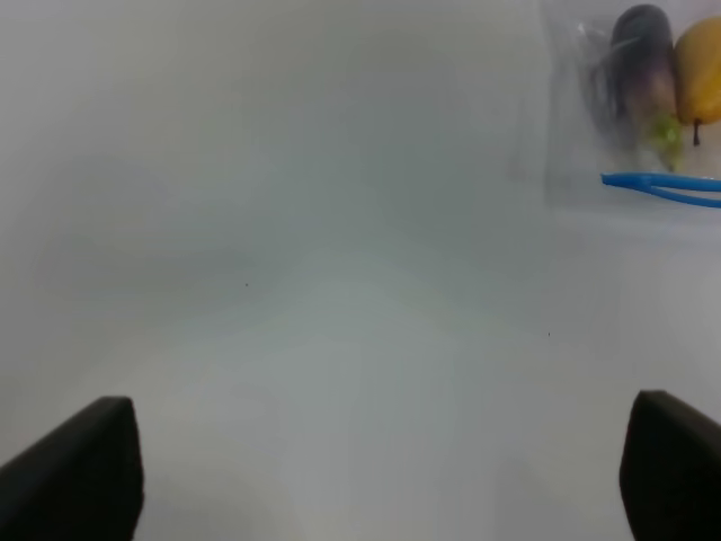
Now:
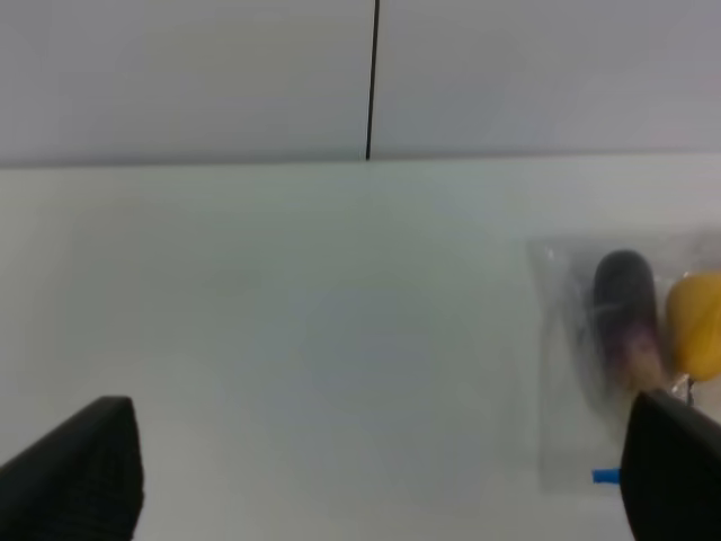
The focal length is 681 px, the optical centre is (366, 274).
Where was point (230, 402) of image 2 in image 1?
[229, 86]
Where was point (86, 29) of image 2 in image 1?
out of view
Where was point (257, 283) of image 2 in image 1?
out of view
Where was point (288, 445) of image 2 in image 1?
[286, 126]
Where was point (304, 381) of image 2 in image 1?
[305, 80]
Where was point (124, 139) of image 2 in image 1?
out of view
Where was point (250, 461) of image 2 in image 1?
[247, 133]
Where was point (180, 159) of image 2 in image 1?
out of view
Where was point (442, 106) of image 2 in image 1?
out of view
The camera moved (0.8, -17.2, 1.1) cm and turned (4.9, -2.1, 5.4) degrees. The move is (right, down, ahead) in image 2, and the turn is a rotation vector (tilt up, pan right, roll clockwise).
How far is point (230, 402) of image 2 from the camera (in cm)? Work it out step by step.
Same point in image 1: (229, 86)
Lens distortion: small
With the camera's turn undone = (229, 86) rotated by (-4.9, 2.1, -5.4) degrees = (243, 160)
Parallax in y = 160 - 402 = -242 px
Pixels from centre = 160 - 274 = -114 px
Depth = (focal length * move down - pixels from centre * move ahead) / parallax = (681 * (-17.2) - (-114) * 1.1) / (-242) = (-11713.2 - (-125.4)) / (-242) = -11587.8 / (-242) = 47.9 cm
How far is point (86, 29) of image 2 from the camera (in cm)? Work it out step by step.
Same point in image 1: out of view, so can't triangulate
Estimated depth ≈ 54.6 cm
